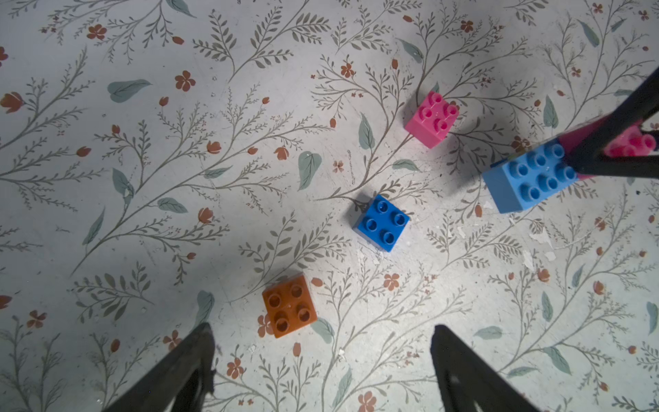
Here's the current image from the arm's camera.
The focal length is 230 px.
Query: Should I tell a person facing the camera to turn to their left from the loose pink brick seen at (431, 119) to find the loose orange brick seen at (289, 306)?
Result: no
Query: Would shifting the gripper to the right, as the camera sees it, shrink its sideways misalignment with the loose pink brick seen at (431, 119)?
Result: yes
